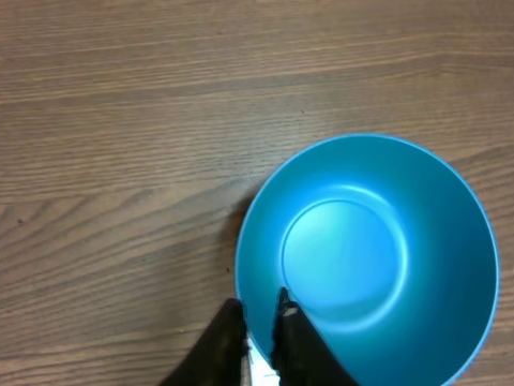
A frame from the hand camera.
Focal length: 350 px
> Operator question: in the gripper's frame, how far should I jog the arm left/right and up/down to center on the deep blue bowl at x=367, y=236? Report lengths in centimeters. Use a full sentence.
The alignment correction needed for the deep blue bowl at x=367, y=236 in gripper coordinates is 8.3 cm right and 8.2 cm down.
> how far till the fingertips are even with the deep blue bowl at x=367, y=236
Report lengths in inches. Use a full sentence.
Depth-wise, along the approach, the deep blue bowl at x=367, y=236 lies in front of the fingers by 6.5 in.
